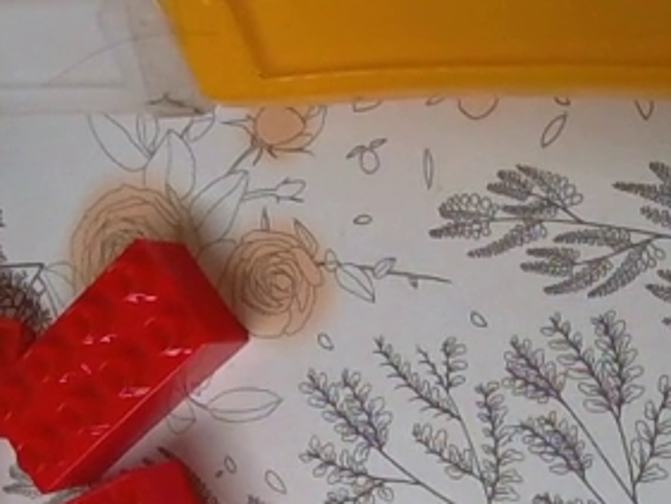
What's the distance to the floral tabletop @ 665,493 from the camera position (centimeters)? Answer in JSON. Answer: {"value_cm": 18.7}
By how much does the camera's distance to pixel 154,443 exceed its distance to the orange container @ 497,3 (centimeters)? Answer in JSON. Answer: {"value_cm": 7.2}
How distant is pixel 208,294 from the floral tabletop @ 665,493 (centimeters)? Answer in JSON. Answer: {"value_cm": 11.5}
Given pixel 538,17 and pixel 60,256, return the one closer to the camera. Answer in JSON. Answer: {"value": "pixel 538,17"}
